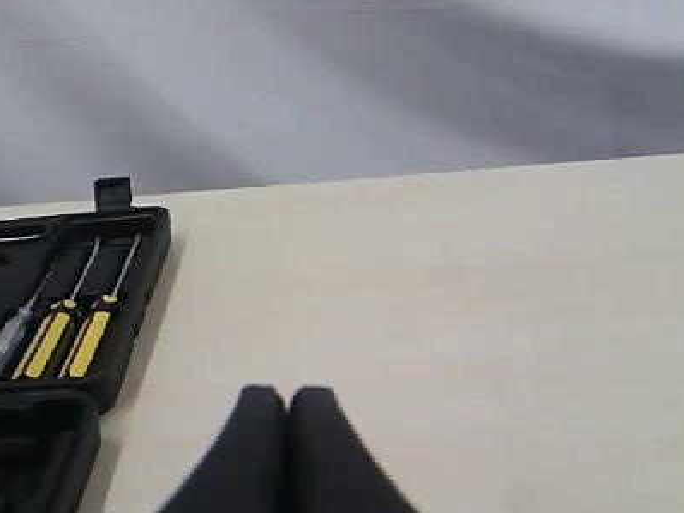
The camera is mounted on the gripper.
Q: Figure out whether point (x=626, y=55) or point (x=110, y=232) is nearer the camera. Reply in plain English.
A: Point (x=110, y=232) sits closer.
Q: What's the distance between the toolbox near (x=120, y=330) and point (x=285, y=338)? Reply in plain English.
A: Best guess: 9.3 centimeters.
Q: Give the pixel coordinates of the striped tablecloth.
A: I don't see the striped tablecloth anywhere in the frame.
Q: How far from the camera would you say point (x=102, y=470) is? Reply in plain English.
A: Somewhere near 39.9 centimeters.
